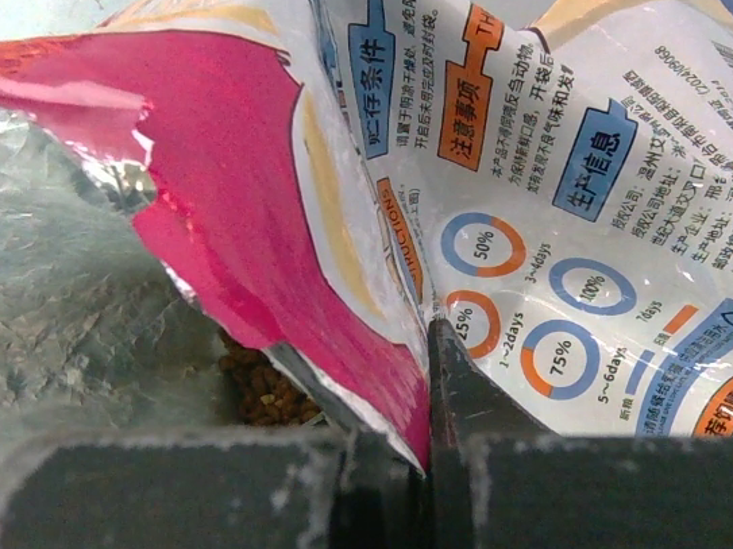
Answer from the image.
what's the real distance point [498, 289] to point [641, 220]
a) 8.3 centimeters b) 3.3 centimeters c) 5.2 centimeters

c) 5.2 centimeters

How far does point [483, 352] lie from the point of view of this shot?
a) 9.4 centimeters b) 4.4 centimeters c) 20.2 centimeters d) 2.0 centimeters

c) 20.2 centimeters

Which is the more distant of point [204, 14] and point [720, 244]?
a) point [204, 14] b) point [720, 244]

b) point [720, 244]

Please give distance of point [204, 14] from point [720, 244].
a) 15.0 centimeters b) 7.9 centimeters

a) 15.0 centimeters

